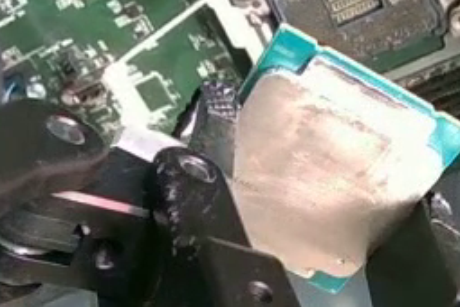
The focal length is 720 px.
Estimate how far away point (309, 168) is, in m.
0.143
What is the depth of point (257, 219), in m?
0.152
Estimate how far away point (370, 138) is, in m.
0.138
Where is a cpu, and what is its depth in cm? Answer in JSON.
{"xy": [331, 174], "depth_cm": 14.4}
